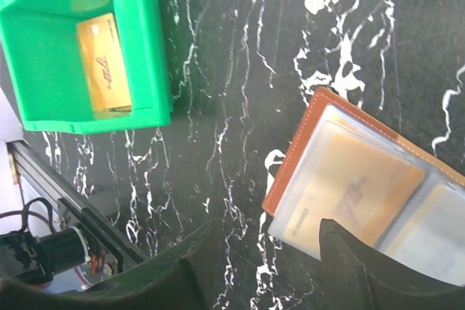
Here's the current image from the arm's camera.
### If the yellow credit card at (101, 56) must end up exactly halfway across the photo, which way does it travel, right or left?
right

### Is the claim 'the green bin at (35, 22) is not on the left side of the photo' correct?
no

